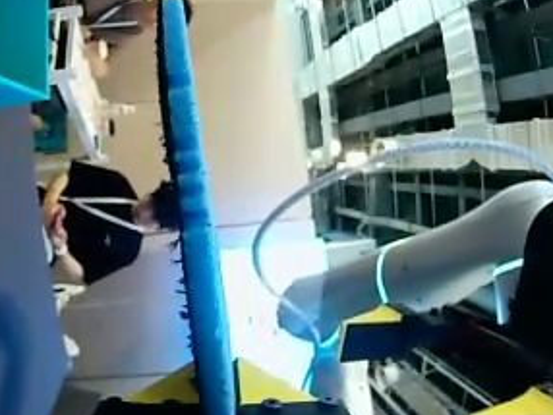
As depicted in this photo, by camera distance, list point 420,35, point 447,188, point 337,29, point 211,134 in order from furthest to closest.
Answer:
point 337,29
point 447,188
point 420,35
point 211,134

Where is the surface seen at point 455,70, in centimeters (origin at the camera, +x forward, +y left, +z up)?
(429.6, -213.6, 157.8)

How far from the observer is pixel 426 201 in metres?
5.742

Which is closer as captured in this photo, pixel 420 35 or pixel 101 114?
pixel 101 114

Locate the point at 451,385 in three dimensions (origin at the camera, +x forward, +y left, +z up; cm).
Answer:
(520.9, -262.3, -256.8)

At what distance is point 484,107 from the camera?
13.258 feet

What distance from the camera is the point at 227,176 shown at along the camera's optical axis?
2.374 meters

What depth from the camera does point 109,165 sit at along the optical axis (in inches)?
84.31

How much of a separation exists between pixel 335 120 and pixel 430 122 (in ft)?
6.751

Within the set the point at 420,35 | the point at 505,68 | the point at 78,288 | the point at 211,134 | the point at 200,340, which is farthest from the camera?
the point at 420,35

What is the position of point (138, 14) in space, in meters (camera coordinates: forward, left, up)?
(1.846, 0.686, 0.998)

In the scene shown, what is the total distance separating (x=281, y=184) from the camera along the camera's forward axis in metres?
2.456

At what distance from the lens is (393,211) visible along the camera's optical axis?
6443 mm

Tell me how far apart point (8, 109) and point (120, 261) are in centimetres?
112.0

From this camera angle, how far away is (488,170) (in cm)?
459.6

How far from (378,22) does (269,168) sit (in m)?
4.001

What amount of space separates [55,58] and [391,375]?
666.7 cm

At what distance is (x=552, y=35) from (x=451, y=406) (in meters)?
4.942

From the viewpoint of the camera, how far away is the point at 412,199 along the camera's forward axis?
6.014 meters

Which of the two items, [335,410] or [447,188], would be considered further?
[447,188]

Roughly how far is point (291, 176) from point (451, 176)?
363.4cm

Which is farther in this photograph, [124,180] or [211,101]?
[211,101]

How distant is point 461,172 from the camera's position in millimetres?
5054
